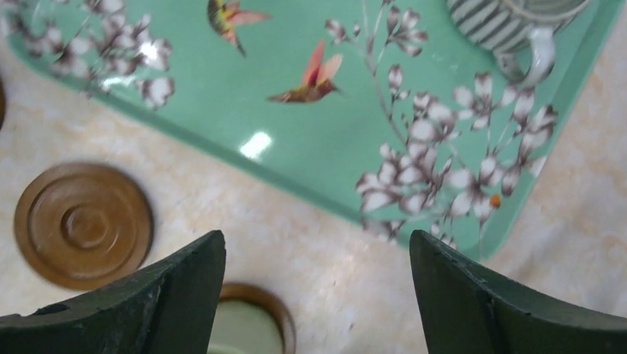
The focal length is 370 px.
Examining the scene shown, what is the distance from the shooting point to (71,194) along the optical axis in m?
0.313

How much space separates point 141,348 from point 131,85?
0.284m

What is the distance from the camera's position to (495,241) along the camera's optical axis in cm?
31.7

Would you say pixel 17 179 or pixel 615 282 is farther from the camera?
pixel 615 282

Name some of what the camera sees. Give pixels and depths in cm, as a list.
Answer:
- pale green cup [241,346]: 24.2 cm
- ribbed cup [513,13]: 24.6 cm

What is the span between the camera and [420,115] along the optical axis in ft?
1.053

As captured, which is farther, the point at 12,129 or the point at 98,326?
the point at 12,129

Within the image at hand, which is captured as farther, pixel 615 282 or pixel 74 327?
pixel 615 282

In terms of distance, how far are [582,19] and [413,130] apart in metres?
0.183

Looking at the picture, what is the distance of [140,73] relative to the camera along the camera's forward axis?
313 mm

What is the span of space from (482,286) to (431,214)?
249 mm

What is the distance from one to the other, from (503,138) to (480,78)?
58mm

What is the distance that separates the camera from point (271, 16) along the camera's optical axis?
313 mm

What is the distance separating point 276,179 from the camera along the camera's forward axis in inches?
12.48

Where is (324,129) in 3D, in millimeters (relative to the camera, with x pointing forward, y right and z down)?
(320, 10, -41)

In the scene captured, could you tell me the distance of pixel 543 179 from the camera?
0.332 m

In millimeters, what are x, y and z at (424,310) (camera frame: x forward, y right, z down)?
(126, 39, 47)

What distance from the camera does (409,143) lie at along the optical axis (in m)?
0.322
